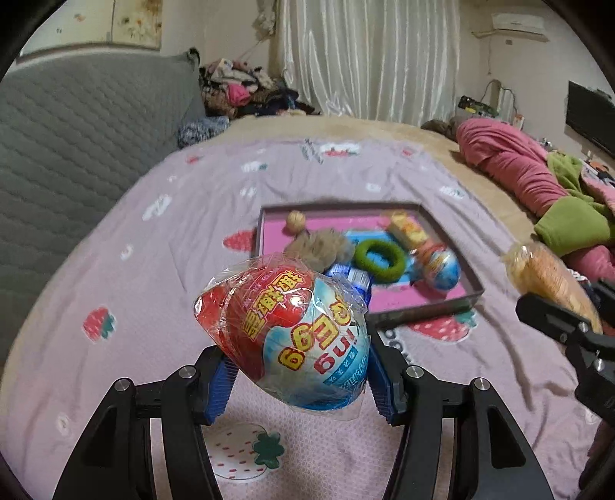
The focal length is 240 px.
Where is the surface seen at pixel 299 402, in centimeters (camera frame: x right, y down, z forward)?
(-0.2, 5.3, 8.0)

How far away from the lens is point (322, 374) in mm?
74

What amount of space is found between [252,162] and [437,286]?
558mm

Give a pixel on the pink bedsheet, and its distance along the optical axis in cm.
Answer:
(153, 276), 30.4 cm

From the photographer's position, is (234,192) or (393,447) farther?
(234,192)

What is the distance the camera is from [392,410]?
2.45 inches

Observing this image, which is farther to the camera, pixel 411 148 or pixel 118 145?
pixel 411 148

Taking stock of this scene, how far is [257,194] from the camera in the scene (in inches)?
18.48

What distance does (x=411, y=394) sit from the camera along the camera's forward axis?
0.217 feet

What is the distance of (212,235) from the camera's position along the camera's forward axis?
0.38 m

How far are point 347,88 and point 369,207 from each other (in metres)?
2.30

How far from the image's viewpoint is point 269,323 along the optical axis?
75mm

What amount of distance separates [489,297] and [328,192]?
363mm

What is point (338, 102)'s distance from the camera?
2.02 meters

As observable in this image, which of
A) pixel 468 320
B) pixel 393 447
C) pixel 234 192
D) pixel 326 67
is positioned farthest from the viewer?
pixel 326 67

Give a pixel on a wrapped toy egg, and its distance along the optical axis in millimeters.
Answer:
[284,339], 74 millimeters

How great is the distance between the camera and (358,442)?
165 millimetres

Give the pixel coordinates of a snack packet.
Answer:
(546,276)

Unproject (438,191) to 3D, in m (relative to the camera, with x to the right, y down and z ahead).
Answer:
(0.340, -0.183, 0.512)

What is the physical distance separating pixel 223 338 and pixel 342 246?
0.25m
